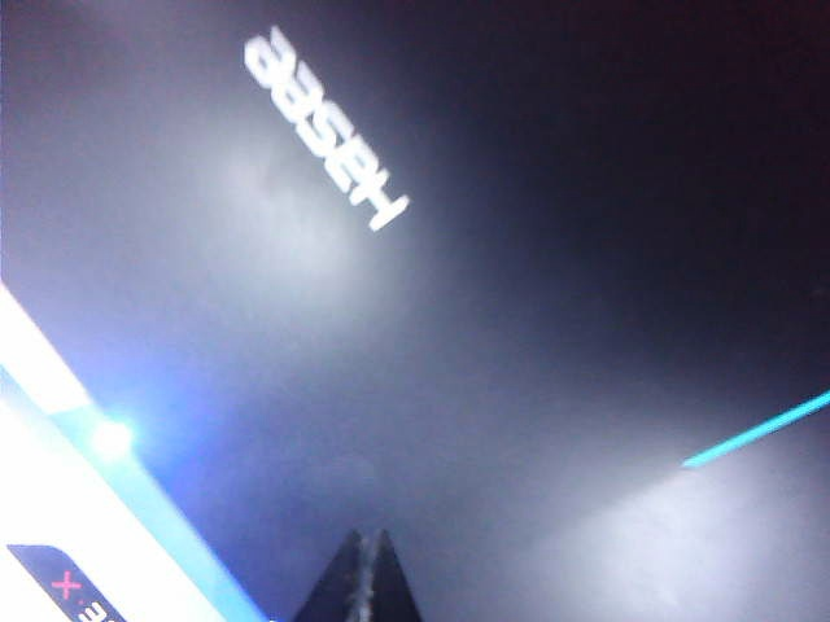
wondering how long the white Hasee logo at (326, 130) is 79 mm.
the white Hasee logo at (326, 130), width 18 mm.
